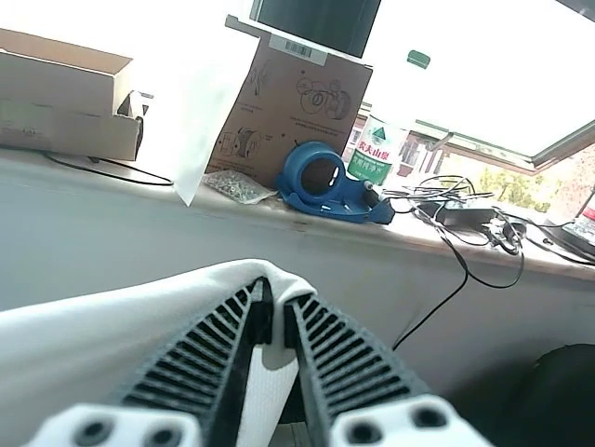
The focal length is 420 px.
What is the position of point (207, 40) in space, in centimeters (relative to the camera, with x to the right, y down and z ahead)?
(-10.9, -22.4, 53.6)

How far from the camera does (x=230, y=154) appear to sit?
1.858ft

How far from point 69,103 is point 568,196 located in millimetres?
1189

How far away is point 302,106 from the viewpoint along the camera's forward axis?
0.560 m

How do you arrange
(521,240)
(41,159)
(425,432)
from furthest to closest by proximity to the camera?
1. (521,240)
2. (41,159)
3. (425,432)

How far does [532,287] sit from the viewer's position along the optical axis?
0.778 meters

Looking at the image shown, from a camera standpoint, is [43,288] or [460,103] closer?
[43,288]

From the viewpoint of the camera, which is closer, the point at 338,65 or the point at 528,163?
the point at 338,65

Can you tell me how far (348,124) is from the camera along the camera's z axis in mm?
588

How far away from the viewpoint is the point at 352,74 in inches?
21.96

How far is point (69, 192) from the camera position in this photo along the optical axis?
46.9 centimetres

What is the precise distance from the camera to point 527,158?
1.078 meters

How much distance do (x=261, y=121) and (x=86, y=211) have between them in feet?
0.783

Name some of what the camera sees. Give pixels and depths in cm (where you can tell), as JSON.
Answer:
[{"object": "pale grey ledge", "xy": [139, 183], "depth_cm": 49.3}, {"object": "white cloth shirt", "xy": [103, 331]}, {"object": "green cap", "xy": [419, 60], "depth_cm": 61.7}, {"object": "blue plastic tape dispenser", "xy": [325, 192], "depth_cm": 59.3}, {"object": "upright brown cardboard box", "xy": [287, 111], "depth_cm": 55.8}]

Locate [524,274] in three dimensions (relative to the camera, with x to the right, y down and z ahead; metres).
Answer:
(0.410, 0.100, 0.754)

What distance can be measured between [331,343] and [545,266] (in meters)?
0.787

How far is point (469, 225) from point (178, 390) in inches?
29.90

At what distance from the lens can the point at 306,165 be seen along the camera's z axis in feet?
1.951
